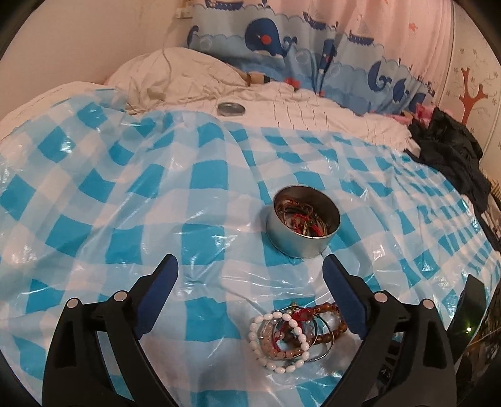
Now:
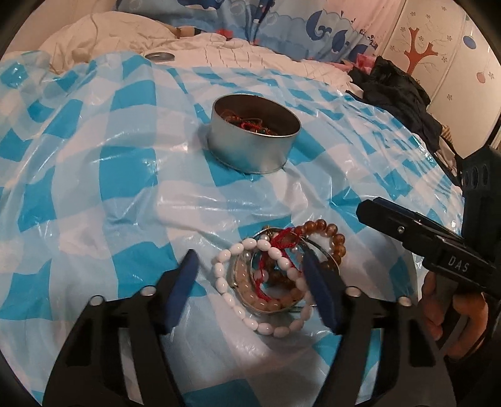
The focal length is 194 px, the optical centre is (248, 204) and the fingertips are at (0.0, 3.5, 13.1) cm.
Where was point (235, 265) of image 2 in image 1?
[265, 326]
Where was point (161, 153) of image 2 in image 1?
[229, 231]
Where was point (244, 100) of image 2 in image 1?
[300, 191]
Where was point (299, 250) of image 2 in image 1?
[311, 323]
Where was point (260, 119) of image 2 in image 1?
[311, 206]
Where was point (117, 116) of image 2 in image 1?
[195, 195]
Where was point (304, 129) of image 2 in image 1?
[347, 217]
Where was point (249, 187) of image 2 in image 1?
[290, 270]
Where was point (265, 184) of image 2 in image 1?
[303, 268]
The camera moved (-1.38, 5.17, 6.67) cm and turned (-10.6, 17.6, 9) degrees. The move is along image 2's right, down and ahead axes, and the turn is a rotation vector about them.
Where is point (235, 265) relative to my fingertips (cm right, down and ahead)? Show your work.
In image 1: (265, 326)
Lens distortion: too large to triangulate
Depth ≈ 12.5 cm
Right of the camera ≈ -0.9 cm
Down from the camera ≈ 4.1 cm
Offset = (right, down, depth) − fingertips = (-0.9, 4.1, 12.5) − (0.0, 3.5, 13.1) = (-0.9, 0.6, -0.6) cm
Is that point where the fingertips would close? yes
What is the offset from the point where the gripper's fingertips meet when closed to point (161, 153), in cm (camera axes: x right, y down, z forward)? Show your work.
In image 1: (229, 231)
Lens distortion: too large to triangulate
Depth ≈ 17.2 cm
Right of the camera ≈ -8.6 cm
Down from the camera ≈ -5.0 cm
Offset = (right, down, depth) − fingertips = (-8.6, -5.0, 17.2) − (0.0, 3.5, 13.1) = (-8.6, -8.5, 4.1) cm
Is that point where the fingertips would close? no
